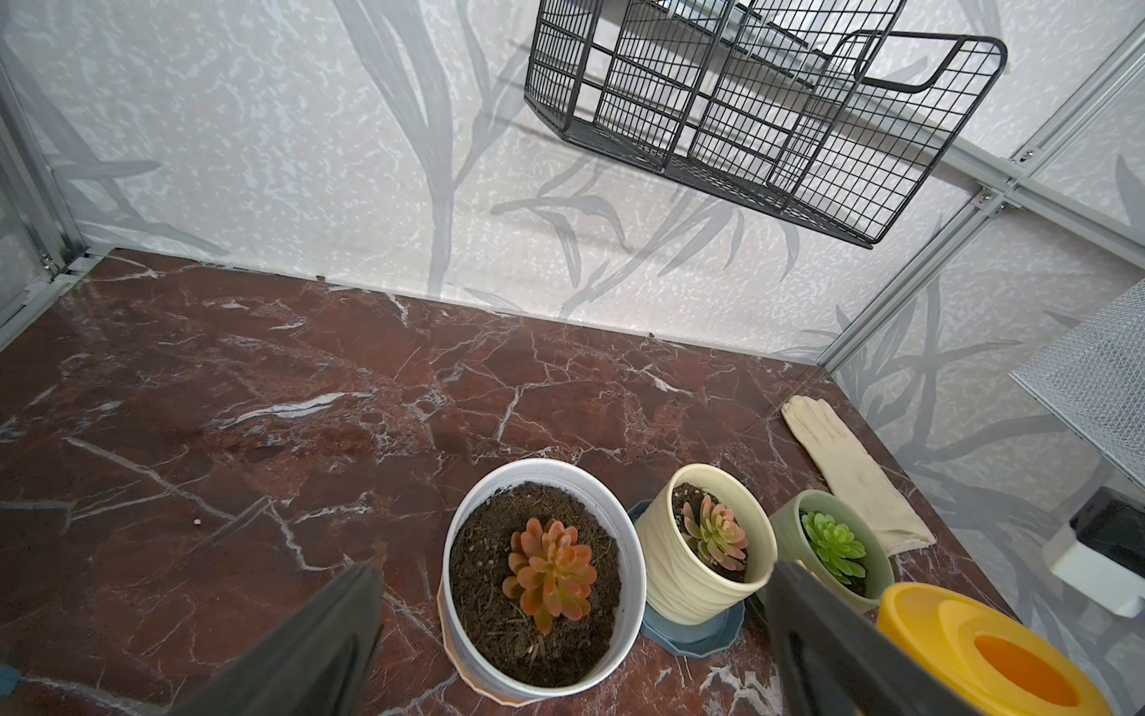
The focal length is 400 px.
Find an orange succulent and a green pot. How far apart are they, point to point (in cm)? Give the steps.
Orange succulent: pixel (554, 575), depth: about 25.2 cm
Green pot: pixel (813, 500), depth: about 41.3 cm
Gap in the image plane: about 26.0 cm
Depth gap = 41.3 - 25.2 = 16.1 cm
Distance = sqrt(gap in the image plane^2 + depth gap^2) = sqrt(26.0^2 + 16.1^2) = 30.6 cm
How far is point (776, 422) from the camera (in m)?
0.64
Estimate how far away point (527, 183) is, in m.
0.51
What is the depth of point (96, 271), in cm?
40.8
